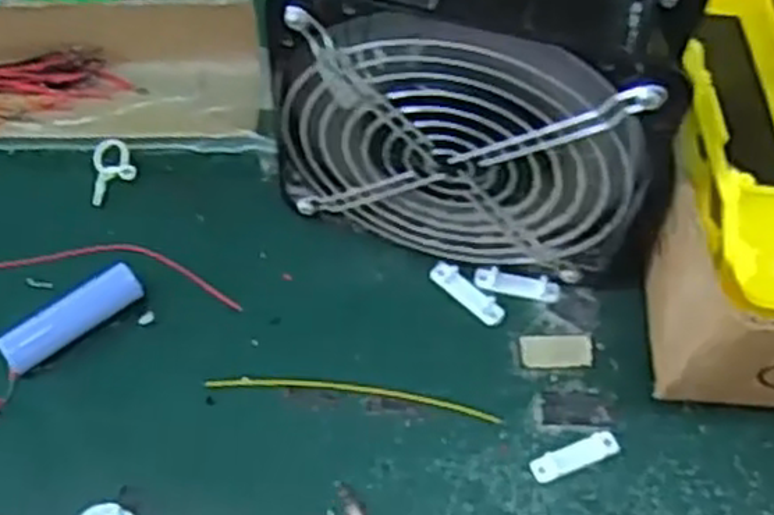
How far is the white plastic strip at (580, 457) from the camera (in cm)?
39.6
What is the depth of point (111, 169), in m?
0.470
